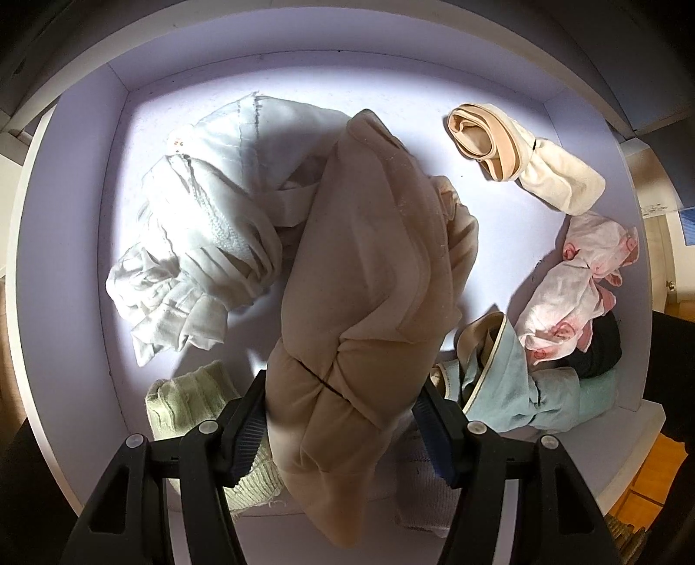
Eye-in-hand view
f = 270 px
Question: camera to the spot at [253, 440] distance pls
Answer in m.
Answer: Roughly 0.086 m.

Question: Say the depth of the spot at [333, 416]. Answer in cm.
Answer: Roughly 9.0 cm.

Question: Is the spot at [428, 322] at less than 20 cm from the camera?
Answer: Yep.

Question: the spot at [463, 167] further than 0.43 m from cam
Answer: Nope.

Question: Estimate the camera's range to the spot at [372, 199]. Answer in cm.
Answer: Roughly 9.2 cm.

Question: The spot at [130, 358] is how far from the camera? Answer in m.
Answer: Roughly 0.209 m.

